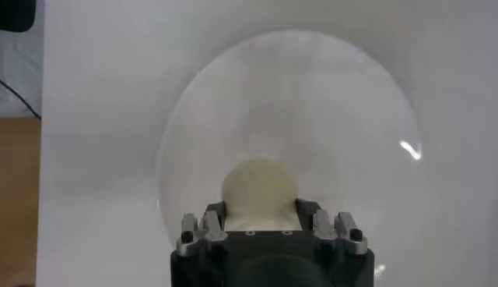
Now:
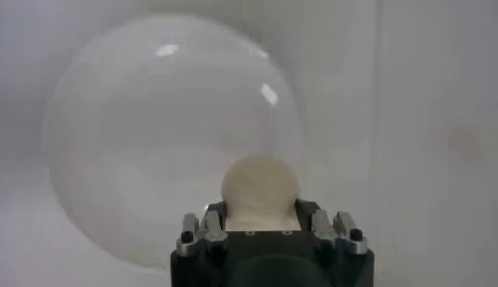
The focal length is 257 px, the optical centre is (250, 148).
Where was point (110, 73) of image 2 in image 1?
[226, 94]
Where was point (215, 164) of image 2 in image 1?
[322, 198]
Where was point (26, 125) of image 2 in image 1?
[138, 146]
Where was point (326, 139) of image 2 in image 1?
[444, 176]
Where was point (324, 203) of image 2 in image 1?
[437, 251]
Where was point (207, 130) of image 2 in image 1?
[316, 159]
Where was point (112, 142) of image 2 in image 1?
[220, 168]
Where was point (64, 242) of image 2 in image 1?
[162, 273]
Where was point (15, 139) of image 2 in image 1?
[128, 159]
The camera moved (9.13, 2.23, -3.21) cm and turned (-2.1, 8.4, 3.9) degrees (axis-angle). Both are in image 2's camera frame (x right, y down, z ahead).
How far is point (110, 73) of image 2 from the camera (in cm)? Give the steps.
Match in image 1: (226, 94)
Lens distortion: small
With the camera's turn undone = (226, 94) rotated by (2.1, -8.4, -3.9) degrees = (183, 86)
Disparity in x = 183 − 110 = 73 px
Pixels from centre = 183 − 250 = -67 px
Depth = (focal length × move right − pixels from centre × move ahead) / disparity = (257 × 9.13 − (-67) × (-3.21)) / 73 = (2346.41 − 215.07) / 73 = 2131.34 / 73 = 29.2 cm
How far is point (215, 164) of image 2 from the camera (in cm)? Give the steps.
Match in image 1: (322, 198)
Lens distortion: small
With the camera's turn undone = (322, 198) rotated by (2.1, -8.4, -3.9) degrees = (285, 183)
Disparity in x = 285 − 215 = 70 px
Pixels from centre = 285 − 250 = 35 px
Depth = (focal length × move right − pixels from centre × move ahead) / disparity = (257 × 9.13 − 35 × (-3.21)) / 70 = (2346.41 − (-112.35)) / 70 = 2458.76 / 70 = 35.1 cm
